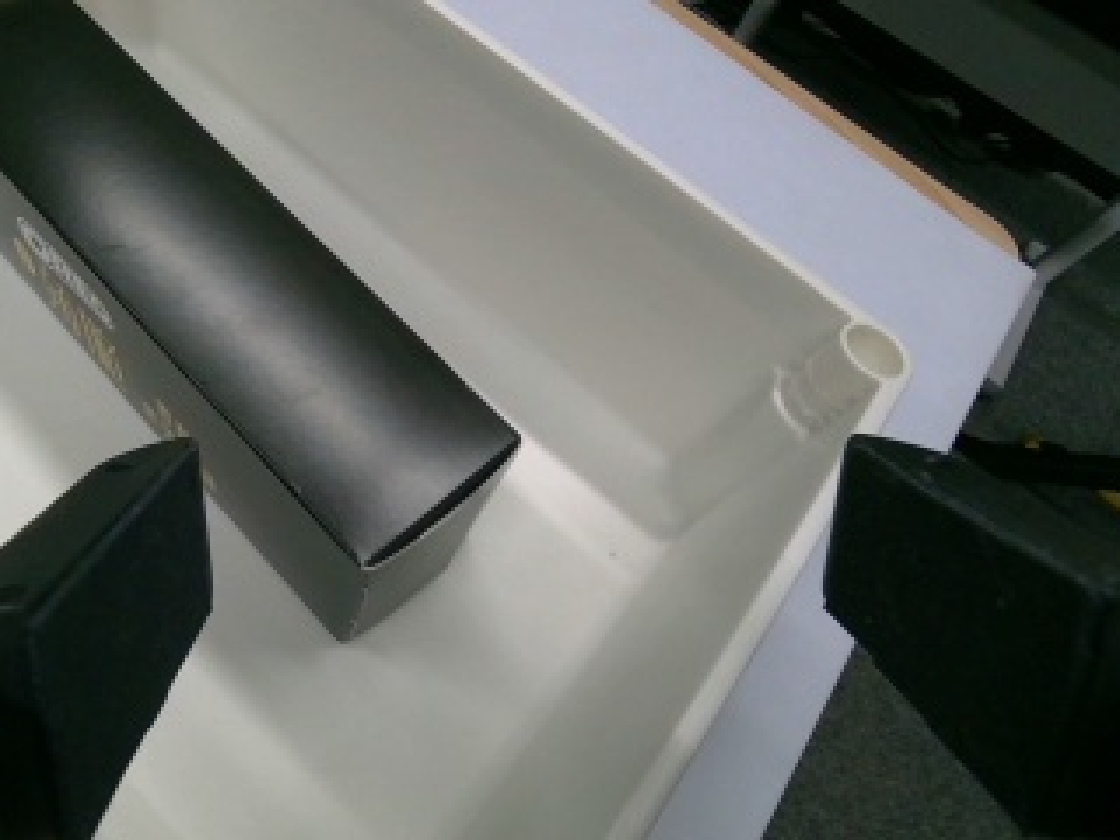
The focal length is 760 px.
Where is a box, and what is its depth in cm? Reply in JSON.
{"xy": [218, 316], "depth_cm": 16.8}
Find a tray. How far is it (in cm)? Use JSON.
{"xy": [621, 229], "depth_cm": 21.1}
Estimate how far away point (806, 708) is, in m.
0.218
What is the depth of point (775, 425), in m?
0.200
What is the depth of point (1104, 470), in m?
1.184
